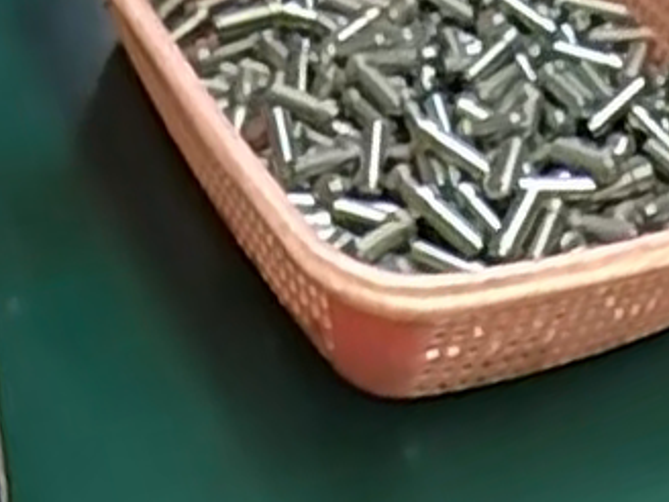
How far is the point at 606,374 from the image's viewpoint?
0.422 metres

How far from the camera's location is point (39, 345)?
430mm

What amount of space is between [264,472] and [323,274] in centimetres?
8.2

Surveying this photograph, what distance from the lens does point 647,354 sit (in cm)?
42.8

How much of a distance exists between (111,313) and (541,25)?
0.197 metres

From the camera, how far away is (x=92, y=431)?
41.4cm

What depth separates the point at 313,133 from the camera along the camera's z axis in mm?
472

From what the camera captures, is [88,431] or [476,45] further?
[476,45]

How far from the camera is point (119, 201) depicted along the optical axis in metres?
0.473

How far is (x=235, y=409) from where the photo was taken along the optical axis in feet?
1.374

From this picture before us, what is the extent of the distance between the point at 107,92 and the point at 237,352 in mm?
147

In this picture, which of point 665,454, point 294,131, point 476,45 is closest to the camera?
point 665,454

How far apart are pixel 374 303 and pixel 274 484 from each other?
0.084m

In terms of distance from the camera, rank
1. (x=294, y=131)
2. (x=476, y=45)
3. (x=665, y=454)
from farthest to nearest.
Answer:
1. (x=476, y=45)
2. (x=294, y=131)
3. (x=665, y=454)

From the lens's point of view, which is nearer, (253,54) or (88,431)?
(88,431)

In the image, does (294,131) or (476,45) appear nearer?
(294,131)

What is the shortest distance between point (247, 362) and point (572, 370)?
0.101 m

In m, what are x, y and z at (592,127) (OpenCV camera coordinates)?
(0.091, -0.044, 0.474)

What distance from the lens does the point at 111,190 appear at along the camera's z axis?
478mm

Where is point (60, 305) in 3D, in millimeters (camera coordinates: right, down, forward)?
(-86, 17, 440)

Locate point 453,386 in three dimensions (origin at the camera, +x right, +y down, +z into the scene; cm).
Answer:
(3.6, 4.1, 40.5)

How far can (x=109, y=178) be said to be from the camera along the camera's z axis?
486 mm

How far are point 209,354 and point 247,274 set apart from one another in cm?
3.0
